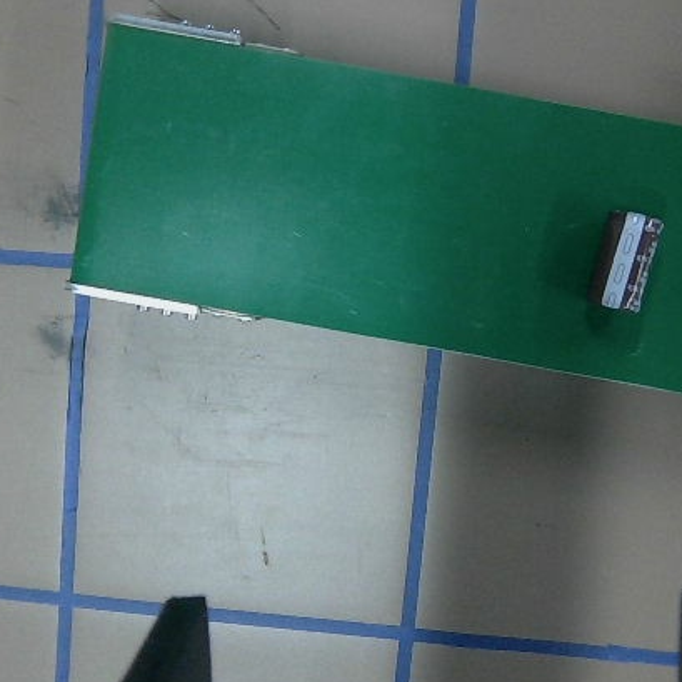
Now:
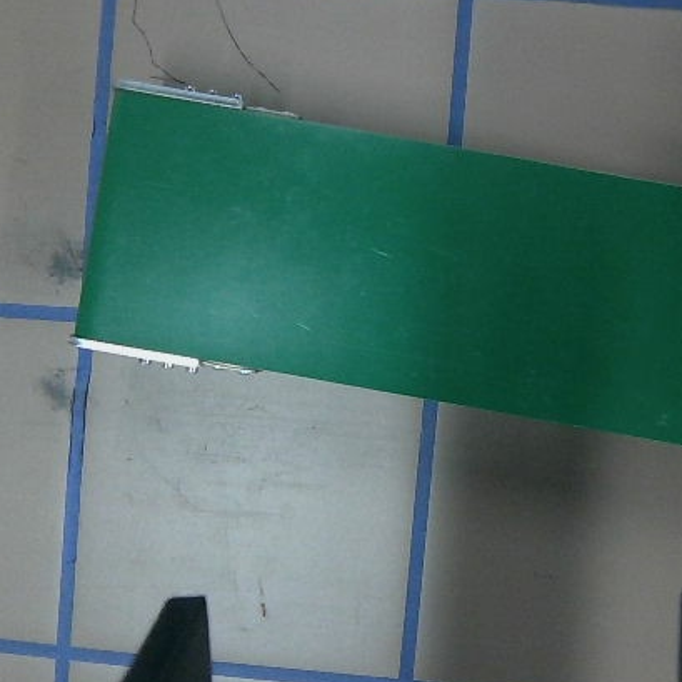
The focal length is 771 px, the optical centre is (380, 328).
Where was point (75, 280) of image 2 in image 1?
[71, 226]
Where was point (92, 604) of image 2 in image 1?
[94, 552]
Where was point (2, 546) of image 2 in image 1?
[3, 494]
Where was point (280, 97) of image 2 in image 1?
[280, 33]
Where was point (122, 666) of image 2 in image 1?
[125, 612]
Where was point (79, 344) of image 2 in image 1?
[75, 290]
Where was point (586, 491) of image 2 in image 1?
[591, 441]
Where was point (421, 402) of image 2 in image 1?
[425, 351]
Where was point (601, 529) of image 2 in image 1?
[605, 480]
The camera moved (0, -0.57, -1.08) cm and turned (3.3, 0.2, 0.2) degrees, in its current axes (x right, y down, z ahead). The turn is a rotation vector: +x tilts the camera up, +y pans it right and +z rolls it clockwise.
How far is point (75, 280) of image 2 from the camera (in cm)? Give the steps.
Match in image 1: (71, 226)
Lens distortion: small
With the camera's turn undone = (71, 226) rotated by (-3.3, -0.2, -0.2) degrees = (69, 272)
Shift in y = 272 − 280 = -8 px, too small to triangulate
Depth by eye ≈ 53.4 cm
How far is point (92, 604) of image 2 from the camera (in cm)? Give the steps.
Match in image 1: (94, 552)
Lens distortion: small
With the camera's turn undone = (94, 552) rotated by (-3.3, -0.2, -0.2) degrees = (86, 602)
Shift in x = 86 − 92 = -6 px, too small to triangulate
Depth by eye ≈ 54.1 cm
